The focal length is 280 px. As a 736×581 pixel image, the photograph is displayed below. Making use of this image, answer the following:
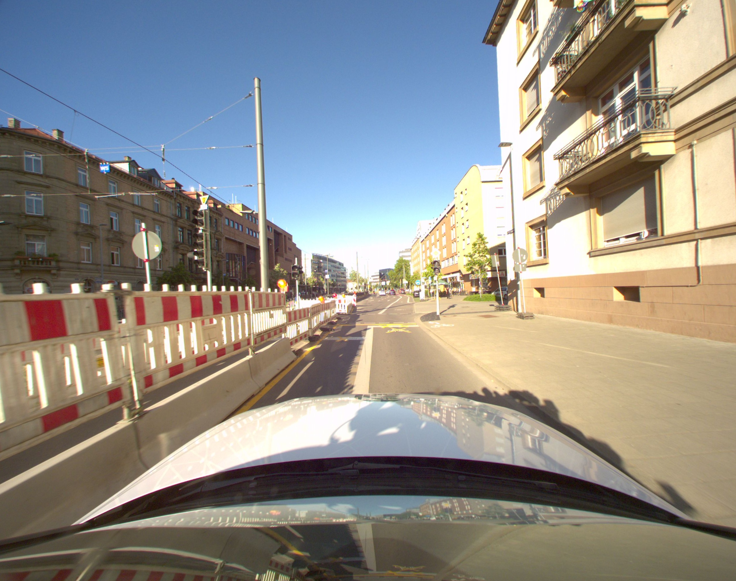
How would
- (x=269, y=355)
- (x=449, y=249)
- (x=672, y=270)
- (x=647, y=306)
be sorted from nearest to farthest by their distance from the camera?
1. (x=269, y=355)
2. (x=672, y=270)
3. (x=647, y=306)
4. (x=449, y=249)

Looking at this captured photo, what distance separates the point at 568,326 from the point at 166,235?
45.8m

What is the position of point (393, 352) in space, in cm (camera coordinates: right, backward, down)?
(51, -674, 154)

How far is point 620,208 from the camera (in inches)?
320

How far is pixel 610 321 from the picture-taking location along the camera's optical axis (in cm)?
841

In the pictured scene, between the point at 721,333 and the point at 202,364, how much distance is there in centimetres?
950

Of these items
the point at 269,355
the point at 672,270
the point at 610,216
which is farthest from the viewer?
the point at 610,216

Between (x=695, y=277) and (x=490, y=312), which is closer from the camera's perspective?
(x=695, y=277)

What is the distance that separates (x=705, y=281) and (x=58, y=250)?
4049 cm

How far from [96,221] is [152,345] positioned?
3767 centimetres

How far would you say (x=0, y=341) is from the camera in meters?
1.60

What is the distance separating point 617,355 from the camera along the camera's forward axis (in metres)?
5.10

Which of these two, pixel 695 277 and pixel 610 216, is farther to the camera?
pixel 610 216

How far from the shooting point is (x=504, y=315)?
12.4 metres

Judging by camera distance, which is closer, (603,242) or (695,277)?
(695,277)

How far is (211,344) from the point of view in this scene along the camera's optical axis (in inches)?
137

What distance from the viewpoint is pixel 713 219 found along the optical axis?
226 inches

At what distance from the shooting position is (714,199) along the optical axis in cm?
567

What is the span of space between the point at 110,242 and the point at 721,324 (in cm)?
4320

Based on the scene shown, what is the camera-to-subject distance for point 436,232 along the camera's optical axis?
72.4 m

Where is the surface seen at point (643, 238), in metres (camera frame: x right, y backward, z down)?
(7.37, -7.50, -1.36)

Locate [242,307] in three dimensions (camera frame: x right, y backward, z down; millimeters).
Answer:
(-2019, -4256, 284)

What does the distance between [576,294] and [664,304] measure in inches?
119
